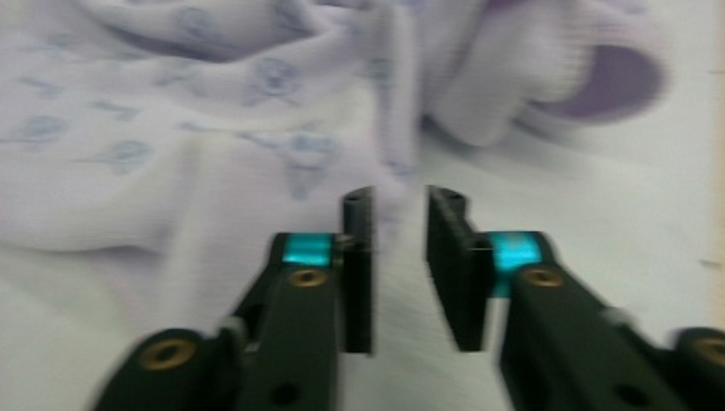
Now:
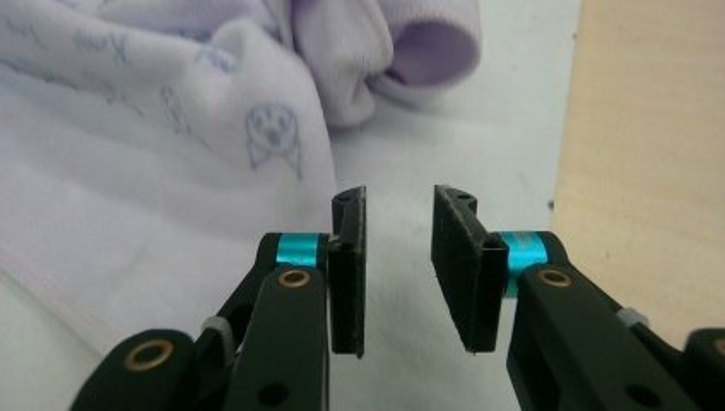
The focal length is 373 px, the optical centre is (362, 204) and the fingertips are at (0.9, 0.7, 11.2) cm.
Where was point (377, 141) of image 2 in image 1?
[498, 164]
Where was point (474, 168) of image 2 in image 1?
[614, 209]
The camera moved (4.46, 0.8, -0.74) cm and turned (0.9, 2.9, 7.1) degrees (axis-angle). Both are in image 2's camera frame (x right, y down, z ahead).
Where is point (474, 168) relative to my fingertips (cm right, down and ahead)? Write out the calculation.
Match in image 1: (614, 209)
Lens distortion: small
Corrected for the turn = (614, 209) rotated by (-0.9, -2.9, -7.1) degrees = (586, 186)
Disparity in x = 586 - 474 = 112 px
Pixels from centre = 586 - 362 = 224 px
Depth = (focal length * move right - pixels from centre * move ahead) / disparity = (373 * 4.46 - 224 * (-0.74)) / 112 = (1663.58 - (-165.76)) / 112 = 1829.34 / 112 = 16.3 cm
Right of the camera = (x - centre x) * depth / focal length = (474 - 362) * 16.3 / 373 = 4.9 cm
Down from the camera = (y - centre y) * depth / focal length = (168 - 204) * 16.3 / 373 = -1.6 cm
From the fingertips = (right, down, depth) - fingertips = (4.9, -1.6, 16.3) - (0.9, 0.7, 11.2) = (4.0, -2.3, 5.1) cm
Would the fingertips close on that exact spot? no
